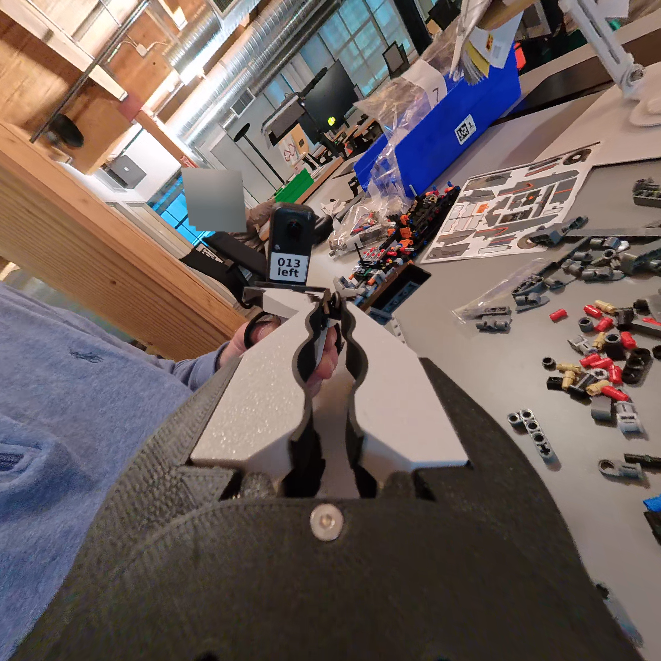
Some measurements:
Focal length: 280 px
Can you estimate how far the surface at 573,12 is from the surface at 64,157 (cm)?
Estimated: 578.1 cm.
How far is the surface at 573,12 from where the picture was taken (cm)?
Looks like 26.4 cm.
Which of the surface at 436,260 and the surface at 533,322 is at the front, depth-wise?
the surface at 533,322
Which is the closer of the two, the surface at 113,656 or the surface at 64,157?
I'd say the surface at 113,656.
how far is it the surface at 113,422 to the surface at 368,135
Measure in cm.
I'd say 557.8 cm.
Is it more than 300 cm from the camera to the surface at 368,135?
yes
